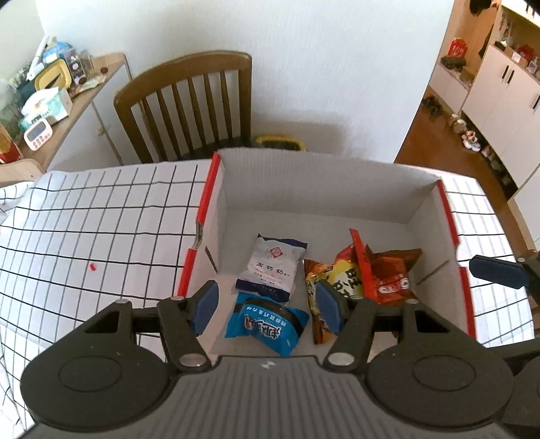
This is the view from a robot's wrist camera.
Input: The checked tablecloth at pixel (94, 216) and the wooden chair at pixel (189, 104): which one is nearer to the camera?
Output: The checked tablecloth.
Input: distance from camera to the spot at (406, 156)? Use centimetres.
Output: About 154.6 cm.
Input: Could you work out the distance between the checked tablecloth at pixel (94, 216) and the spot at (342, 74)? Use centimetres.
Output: About 96.6 cm.
